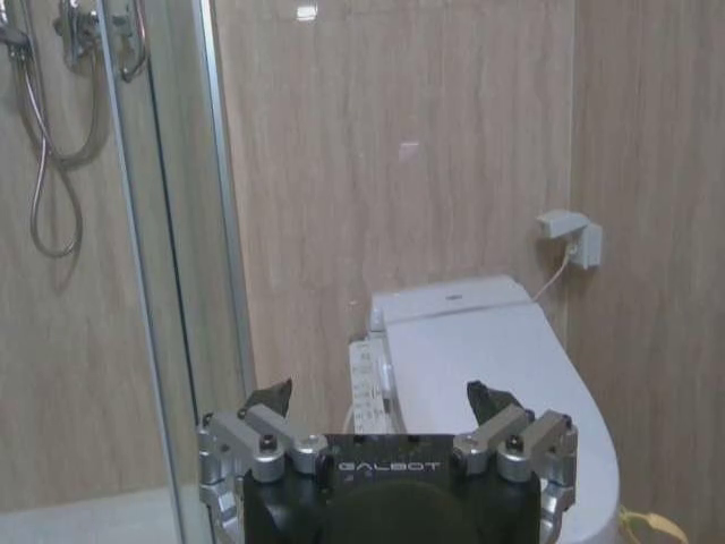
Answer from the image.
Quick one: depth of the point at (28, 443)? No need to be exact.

114 cm.

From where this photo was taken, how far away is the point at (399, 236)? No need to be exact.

119 cm.

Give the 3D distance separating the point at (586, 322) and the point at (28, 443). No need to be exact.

179 cm.

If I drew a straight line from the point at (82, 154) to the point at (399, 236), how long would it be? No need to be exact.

96 cm.

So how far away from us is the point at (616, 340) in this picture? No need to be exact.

107 cm.

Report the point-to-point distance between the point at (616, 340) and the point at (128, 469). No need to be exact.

154 cm.

